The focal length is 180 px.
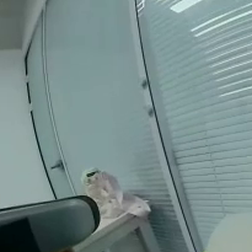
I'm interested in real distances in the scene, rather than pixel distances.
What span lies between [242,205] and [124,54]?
69.7cm

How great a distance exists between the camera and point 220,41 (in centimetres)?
45.0

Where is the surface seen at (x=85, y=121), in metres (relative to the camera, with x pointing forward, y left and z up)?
(1.125, 0.219, 0.028)

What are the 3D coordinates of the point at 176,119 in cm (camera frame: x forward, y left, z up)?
(60.9, -15.8, 2.3)

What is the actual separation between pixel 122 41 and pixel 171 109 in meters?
0.362

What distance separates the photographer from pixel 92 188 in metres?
0.781

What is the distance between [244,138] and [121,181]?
0.649 metres

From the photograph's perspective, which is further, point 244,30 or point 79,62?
point 79,62

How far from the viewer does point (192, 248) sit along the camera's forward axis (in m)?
0.593

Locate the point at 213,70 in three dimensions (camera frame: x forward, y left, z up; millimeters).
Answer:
(477, -219, 161)

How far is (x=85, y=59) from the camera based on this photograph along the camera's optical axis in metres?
1.056

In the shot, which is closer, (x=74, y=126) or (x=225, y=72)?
(x=225, y=72)

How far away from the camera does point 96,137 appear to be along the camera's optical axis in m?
1.043

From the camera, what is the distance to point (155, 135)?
65.7cm

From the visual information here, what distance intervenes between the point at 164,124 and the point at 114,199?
0.365 metres

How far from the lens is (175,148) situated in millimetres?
633

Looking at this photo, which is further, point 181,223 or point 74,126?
point 74,126

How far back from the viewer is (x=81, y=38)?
3.560ft

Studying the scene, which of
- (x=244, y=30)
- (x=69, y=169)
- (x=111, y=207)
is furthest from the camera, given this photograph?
(x=69, y=169)

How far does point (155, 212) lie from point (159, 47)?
24.84 inches

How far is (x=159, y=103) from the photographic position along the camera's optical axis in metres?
0.656

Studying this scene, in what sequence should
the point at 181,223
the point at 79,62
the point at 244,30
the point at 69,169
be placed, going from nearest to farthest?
the point at 244,30 < the point at 181,223 < the point at 79,62 < the point at 69,169

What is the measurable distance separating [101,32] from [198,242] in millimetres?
995
